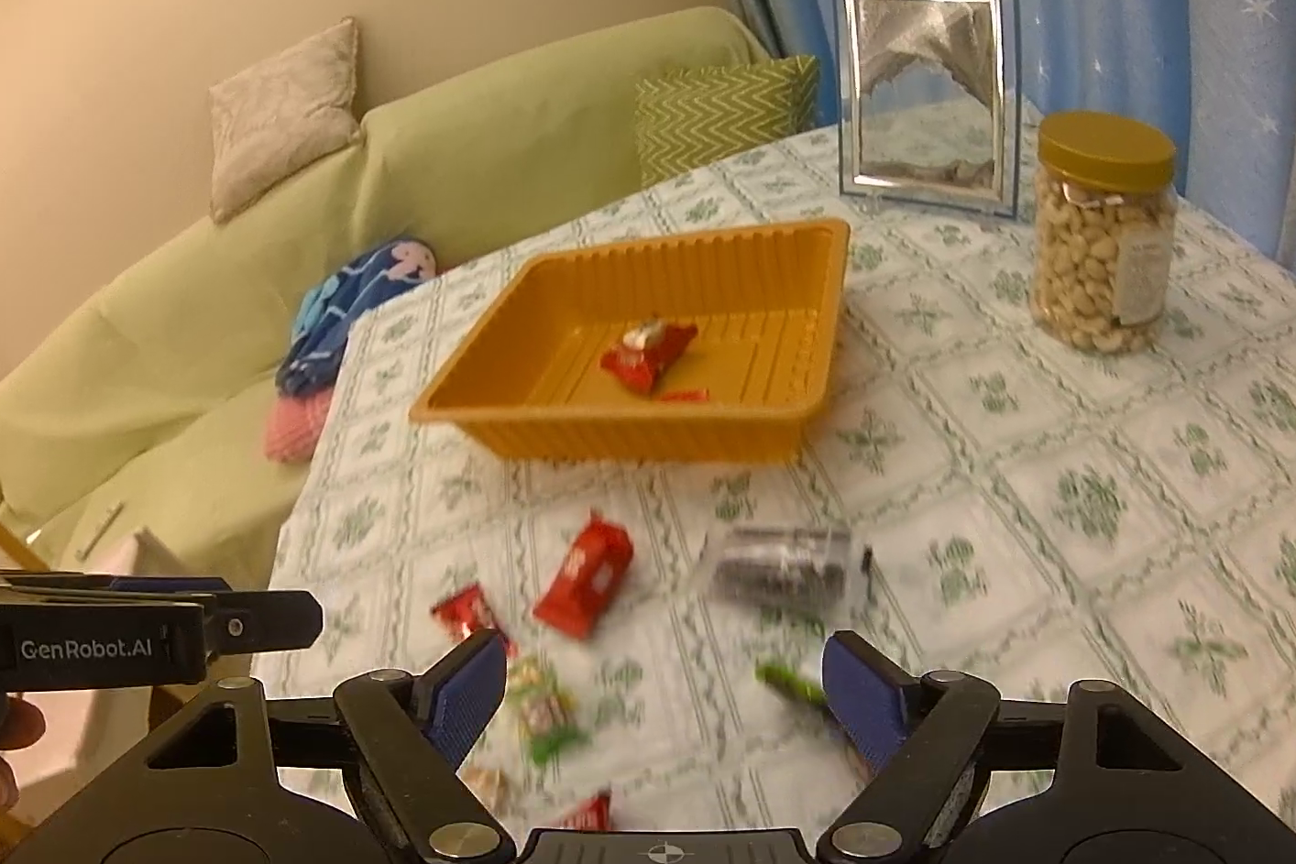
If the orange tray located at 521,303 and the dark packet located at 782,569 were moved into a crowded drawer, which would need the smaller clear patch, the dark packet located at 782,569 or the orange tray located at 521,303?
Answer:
the dark packet
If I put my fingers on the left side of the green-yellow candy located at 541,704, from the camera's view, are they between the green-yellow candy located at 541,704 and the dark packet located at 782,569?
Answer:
no
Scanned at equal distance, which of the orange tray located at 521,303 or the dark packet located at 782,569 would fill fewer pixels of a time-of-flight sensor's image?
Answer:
the dark packet
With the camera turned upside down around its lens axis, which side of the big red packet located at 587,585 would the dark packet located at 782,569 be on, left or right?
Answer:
left
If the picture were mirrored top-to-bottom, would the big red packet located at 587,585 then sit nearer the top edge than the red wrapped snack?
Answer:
yes
